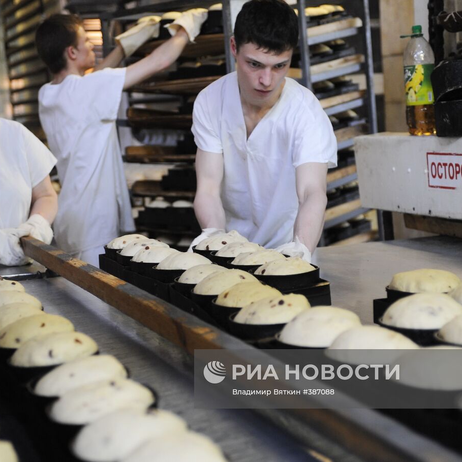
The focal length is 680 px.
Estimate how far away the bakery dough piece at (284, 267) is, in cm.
167.9
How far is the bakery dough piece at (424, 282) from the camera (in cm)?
156.8
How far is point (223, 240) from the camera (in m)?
2.14
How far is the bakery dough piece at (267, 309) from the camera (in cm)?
133.8
